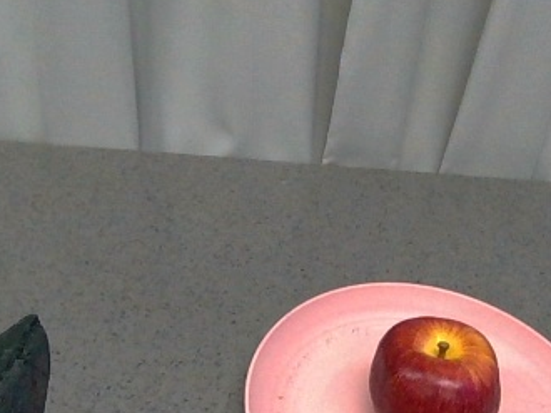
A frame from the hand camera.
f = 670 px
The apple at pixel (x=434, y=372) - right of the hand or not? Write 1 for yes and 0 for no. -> 1
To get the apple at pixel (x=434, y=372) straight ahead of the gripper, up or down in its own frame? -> down
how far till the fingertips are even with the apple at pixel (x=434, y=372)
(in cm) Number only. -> 20.3
